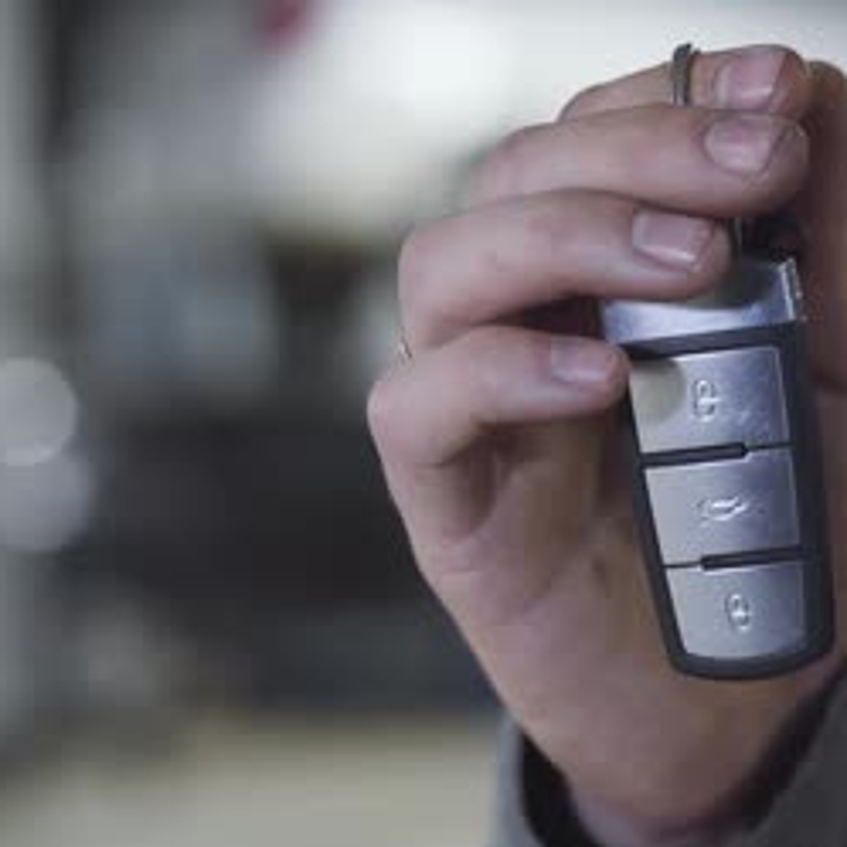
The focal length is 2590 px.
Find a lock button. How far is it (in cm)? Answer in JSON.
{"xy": [709, 399], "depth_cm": 45.0}
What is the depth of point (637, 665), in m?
0.509
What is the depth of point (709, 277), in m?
0.440
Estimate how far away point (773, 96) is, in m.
0.442
